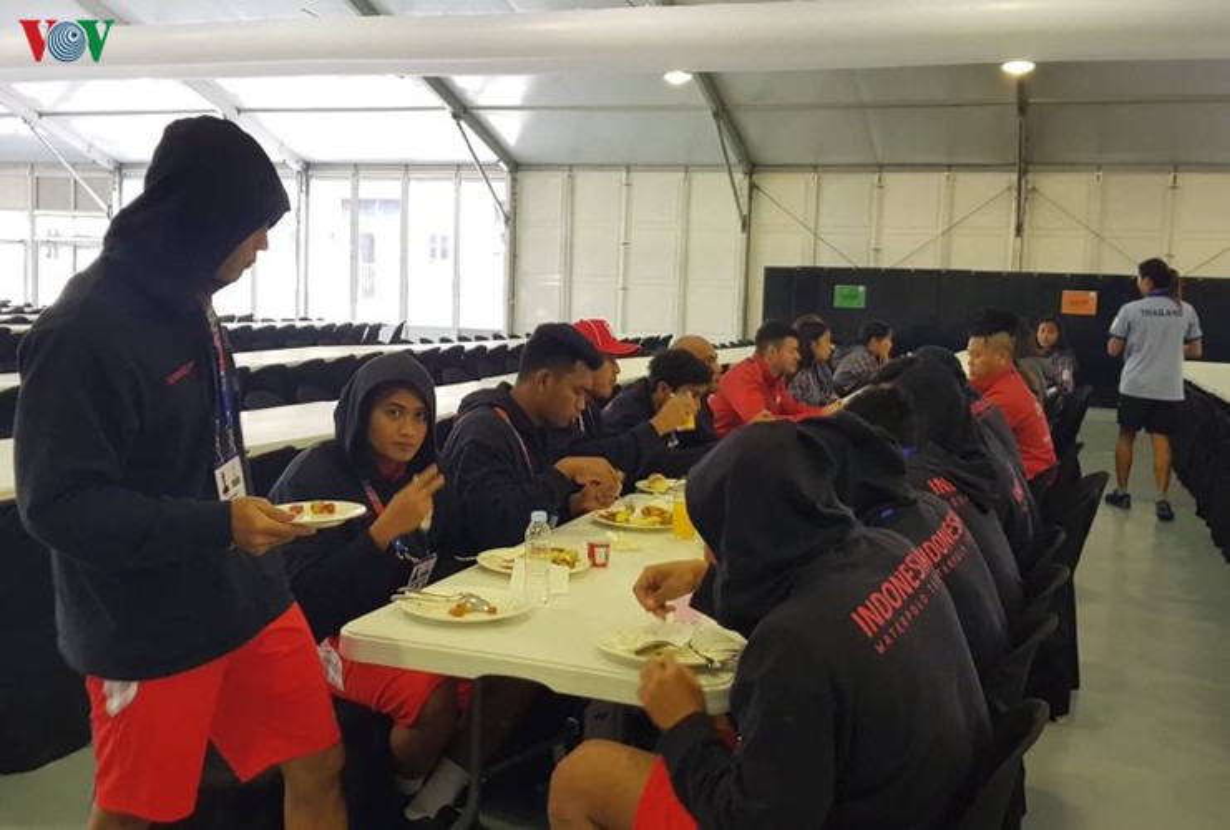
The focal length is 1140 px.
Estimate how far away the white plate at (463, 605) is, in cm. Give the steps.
Endpoints: (395, 604), (530, 604)
True size ≈ 28.1 cm
Apparent size = 530 - 395 = 135 px
Depth = focal length · true size / apparent size = 1140 · 28.1 / 135 = 237.3 cm
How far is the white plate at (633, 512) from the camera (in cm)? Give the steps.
Endpoints: (593, 514), (672, 514)
True size ≈ 24.5 cm
Apparent size = 672 - 593 = 79 px
Depth = focal length · true size / apparent size = 1140 · 24.5 / 79 = 353.5 cm
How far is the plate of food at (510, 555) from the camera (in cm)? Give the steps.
Endpoints: (475, 560), (587, 558)
True size ≈ 27.5 cm
Apparent size = √((587 - 475)² + (560 - 558)²) = 112 px
Depth = focal length · true size / apparent size = 1140 · 27.5 / 112 = 279.9 cm
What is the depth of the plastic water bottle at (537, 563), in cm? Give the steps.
Endpoints: (536, 510), (536, 605)
True size ≈ 22.6 cm
Apparent size = 605 - 510 = 95 px
Depth = focal length · true size / apparent size = 1140 · 22.6 / 95 = 271.2 cm
